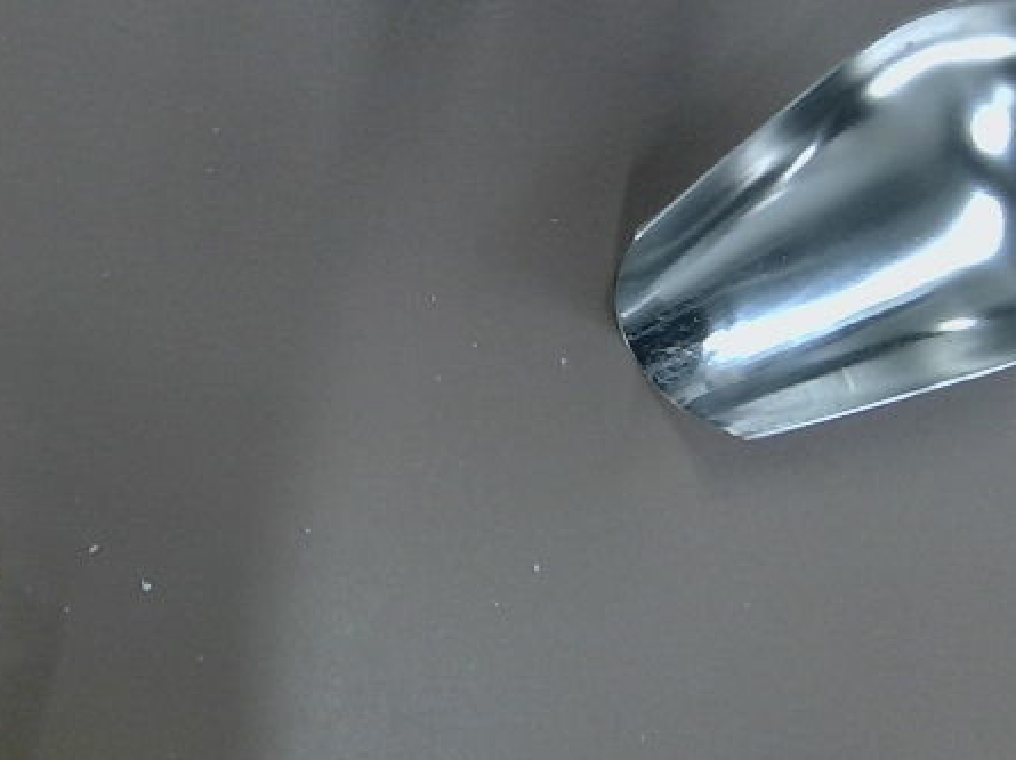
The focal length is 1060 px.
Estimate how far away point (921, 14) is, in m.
0.319
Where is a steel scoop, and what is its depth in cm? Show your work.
Pixel: (880, 215)
Edges: (835, 68), (927, 391)
Size in pixels = sqrt((927 - 835)**2 + (391 - 68)**2) = 336 px
Physical size ~ 9.6 cm
Distance = focal length * physical size / size in pixels = 1060 * 9.6 / 336 = 30.3 cm
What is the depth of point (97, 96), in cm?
31.8
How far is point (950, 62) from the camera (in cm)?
29.3
